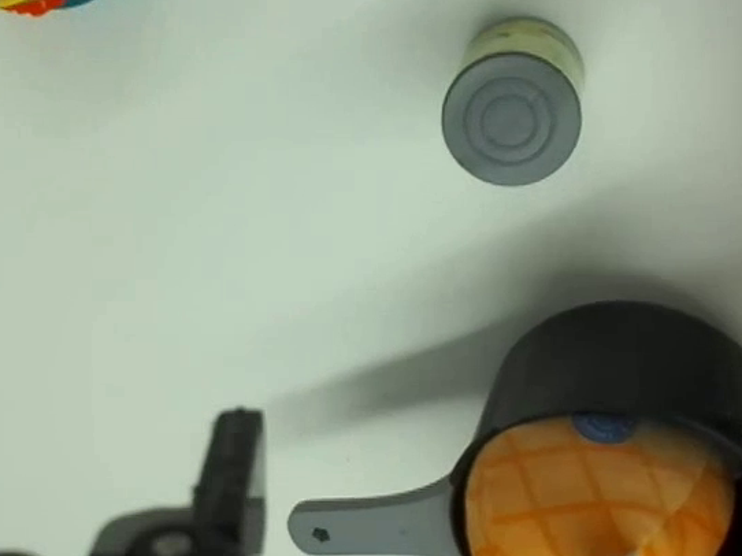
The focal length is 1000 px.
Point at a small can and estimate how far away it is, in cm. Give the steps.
Pixel: (512, 104)
Endpoints: (444, 97), (580, 105)
Size in the image = sqrt((580 - 444)^2 + (105 - 97)^2) = 136 px
Physical size: about 4.2 cm
Depth = focal length * physical size / size in the image = 1000 * 4.2 / 136 = 30.9 cm
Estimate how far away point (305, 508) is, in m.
0.401
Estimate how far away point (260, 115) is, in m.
0.399
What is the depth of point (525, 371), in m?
0.364
